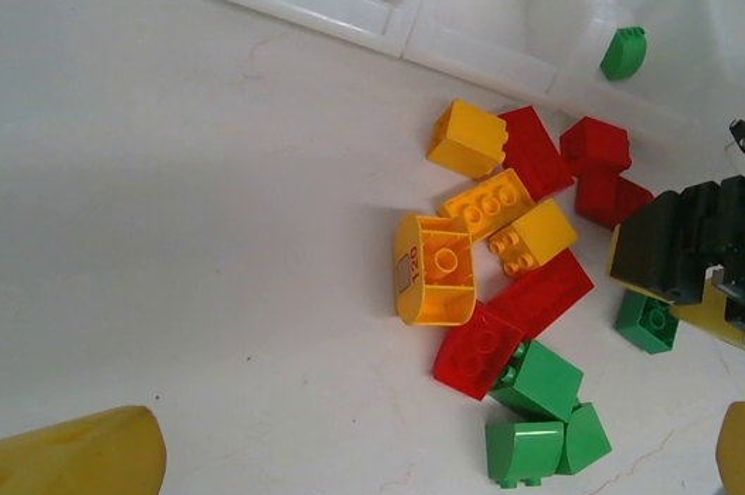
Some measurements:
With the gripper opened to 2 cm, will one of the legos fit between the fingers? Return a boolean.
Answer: false
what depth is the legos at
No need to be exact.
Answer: 34 cm
